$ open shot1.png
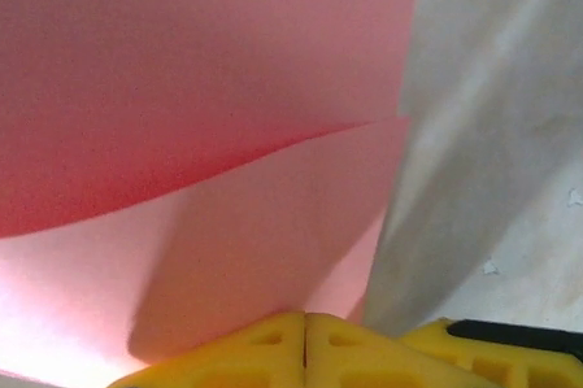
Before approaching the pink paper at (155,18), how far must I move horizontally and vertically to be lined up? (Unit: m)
Aligning the claw with the pink paper at (155,18) in the gripper's frame takes 0.020 metres to the left and 0.058 metres up.
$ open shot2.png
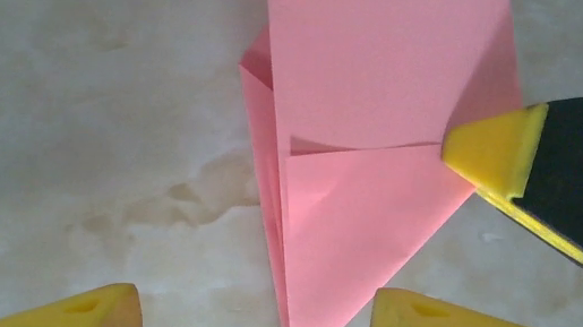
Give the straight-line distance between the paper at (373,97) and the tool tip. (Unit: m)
The gap between the jaw tips and the paper at (373,97) is about 0.111 metres.
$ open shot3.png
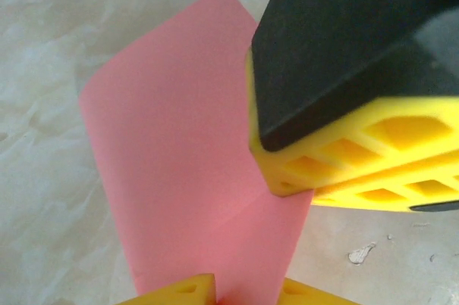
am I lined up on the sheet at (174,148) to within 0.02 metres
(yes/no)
no
